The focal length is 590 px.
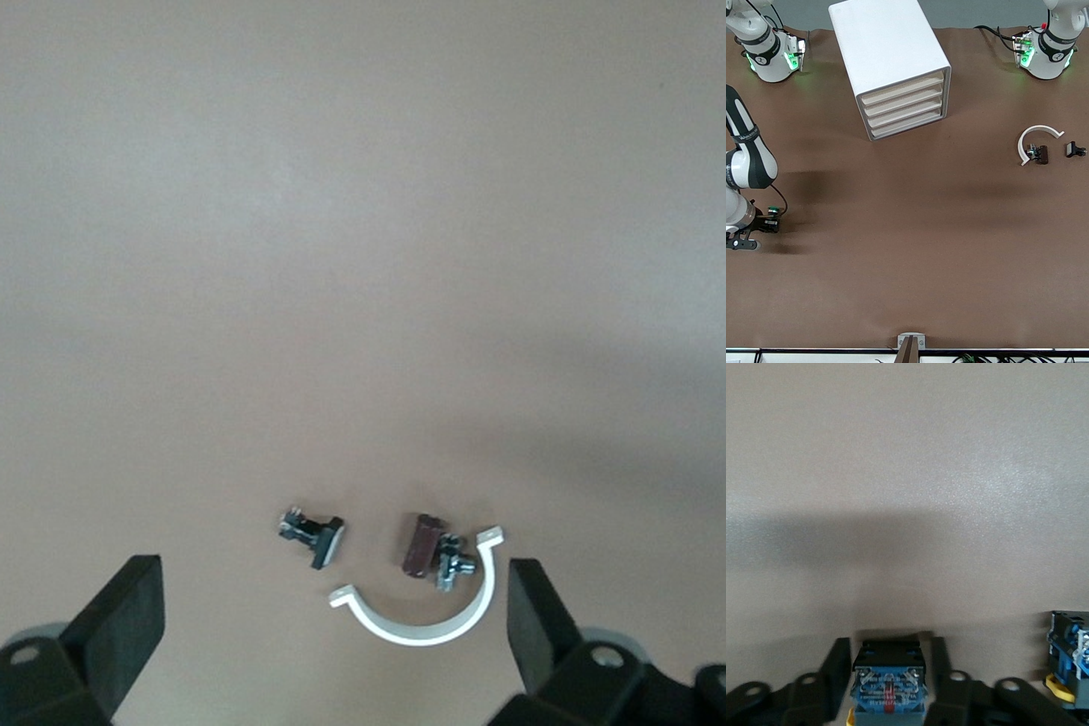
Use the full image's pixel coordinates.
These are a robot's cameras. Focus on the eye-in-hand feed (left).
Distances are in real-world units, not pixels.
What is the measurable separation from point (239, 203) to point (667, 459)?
1.661 ft

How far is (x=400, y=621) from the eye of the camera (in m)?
0.649

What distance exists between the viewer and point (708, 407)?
578 mm

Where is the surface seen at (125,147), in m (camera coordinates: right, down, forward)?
(-0.240, -0.217, 0.594)

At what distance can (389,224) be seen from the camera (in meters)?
0.580

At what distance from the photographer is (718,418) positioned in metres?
0.578

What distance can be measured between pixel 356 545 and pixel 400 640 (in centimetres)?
11.2

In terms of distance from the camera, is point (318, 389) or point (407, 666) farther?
point (407, 666)

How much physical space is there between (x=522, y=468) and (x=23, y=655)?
21.84 inches

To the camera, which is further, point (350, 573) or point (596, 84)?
point (350, 573)

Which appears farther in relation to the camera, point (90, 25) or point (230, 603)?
point (230, 603)

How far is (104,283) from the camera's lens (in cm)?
62.0

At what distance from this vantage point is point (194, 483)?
0.647 meters

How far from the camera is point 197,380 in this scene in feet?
2.058

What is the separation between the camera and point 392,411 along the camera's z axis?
611 millimetres

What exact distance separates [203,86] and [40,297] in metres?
0.280

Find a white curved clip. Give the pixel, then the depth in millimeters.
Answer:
[425,635], 631 millimeters

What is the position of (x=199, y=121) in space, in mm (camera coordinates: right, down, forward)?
(-161, -239, 582)
